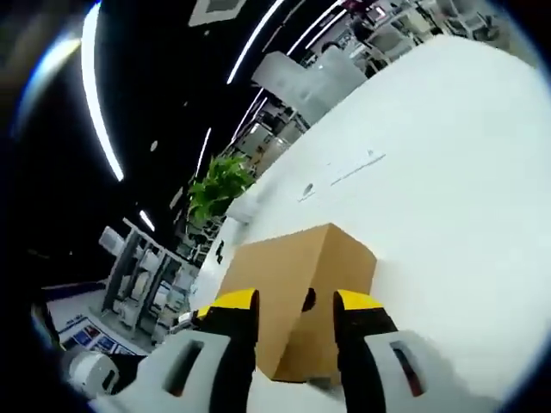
- Between pixel 330,176 and pixel 425,243, what's the distance (centimetres)?
= 21.4
- If I'm looking through this camera, how far away is pixel 306,150 (centimetres)?
= 49.1
- Pixel 346,275 and pixel 330,176: which of them is farther from the lens?
= pixel 330,176
- Looking at this photo, what's the depth of pixel 355,233 (centimetres)?
= 19.3
- How far is pixel 301,315 from where the picture was taken (centimetres)?
= 10.5
